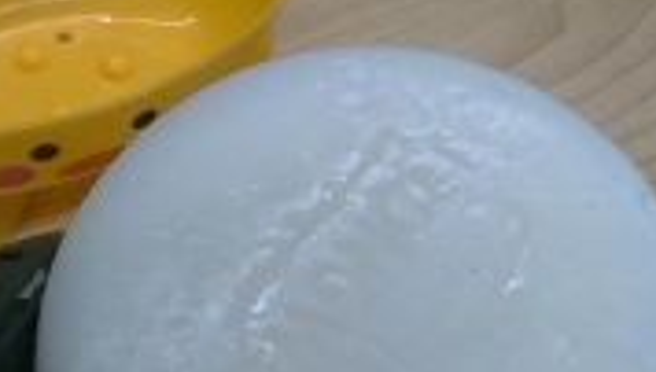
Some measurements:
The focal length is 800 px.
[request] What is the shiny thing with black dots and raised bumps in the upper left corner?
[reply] It looks like a yellow plastic dish, possibly a soap dish with a cartoon face on it.
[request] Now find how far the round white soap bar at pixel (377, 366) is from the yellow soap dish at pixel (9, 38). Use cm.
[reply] 16.3 centimeters.
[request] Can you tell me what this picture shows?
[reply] It shows a close-up of a round, whitish, waxy-looking object with an embossed surface beside a yellow dish and a dark item on a light wood-grain surface.
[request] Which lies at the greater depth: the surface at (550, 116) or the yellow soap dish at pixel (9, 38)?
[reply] The yellow soap dish at pixel (9, 38).
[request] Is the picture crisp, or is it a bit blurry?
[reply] It is a bit blurry and soft, with little fine detail.
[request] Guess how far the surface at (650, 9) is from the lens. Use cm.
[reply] 28.4 centimeters.
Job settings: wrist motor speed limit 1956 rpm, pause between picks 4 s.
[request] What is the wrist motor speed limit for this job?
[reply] The wrist motor speed limit is 1956 rpm.
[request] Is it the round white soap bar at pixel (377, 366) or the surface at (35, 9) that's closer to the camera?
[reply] The round white soap bar at pixel (377, 366).
